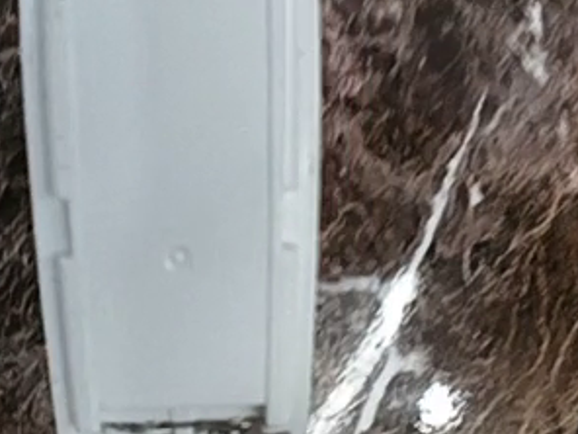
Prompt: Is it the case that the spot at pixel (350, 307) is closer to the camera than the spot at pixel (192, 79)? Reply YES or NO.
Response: NO

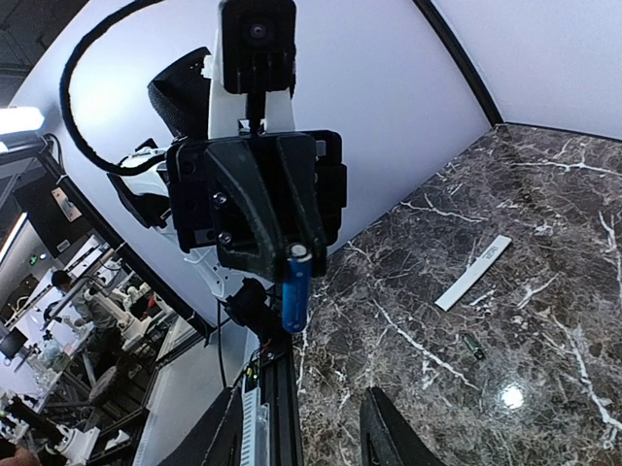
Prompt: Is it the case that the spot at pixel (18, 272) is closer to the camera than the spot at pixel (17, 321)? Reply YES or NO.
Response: NO

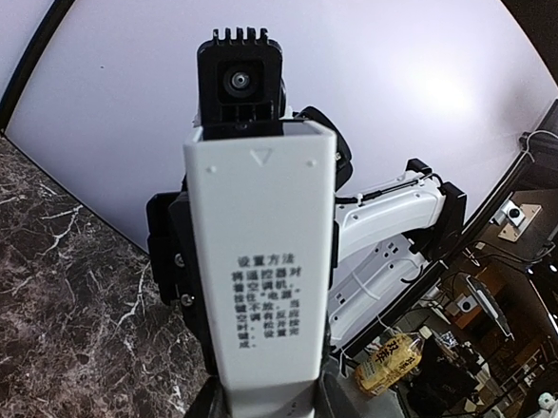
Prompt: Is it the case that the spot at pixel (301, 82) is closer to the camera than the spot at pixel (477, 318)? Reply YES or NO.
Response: YES

